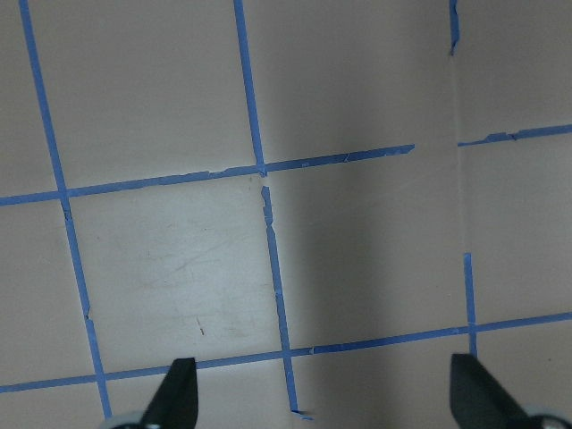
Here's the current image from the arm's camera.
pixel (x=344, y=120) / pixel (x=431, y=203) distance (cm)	15
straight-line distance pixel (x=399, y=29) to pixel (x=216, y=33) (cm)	21
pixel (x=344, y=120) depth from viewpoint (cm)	50
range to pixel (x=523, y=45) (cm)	49
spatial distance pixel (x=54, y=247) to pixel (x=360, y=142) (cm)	40
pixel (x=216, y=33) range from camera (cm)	48
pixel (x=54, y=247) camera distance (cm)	51
